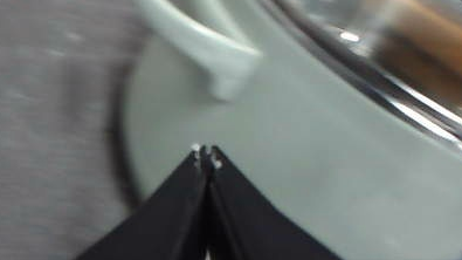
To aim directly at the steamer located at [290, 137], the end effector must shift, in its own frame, down.
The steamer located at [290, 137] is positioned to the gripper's right.
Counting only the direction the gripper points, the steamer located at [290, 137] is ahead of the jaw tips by 54 mm.
